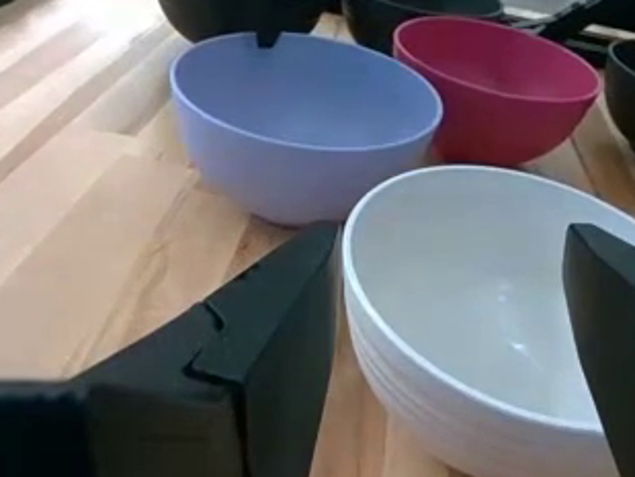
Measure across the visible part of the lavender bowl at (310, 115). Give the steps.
Real size ≈ 14.2 cm
Edges: (181, 128), (435, 128)
Size in pixels = 435 − 181 = 254 px
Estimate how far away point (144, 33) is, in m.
0.579
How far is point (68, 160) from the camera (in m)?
0.388
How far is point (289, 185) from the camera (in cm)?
33.7
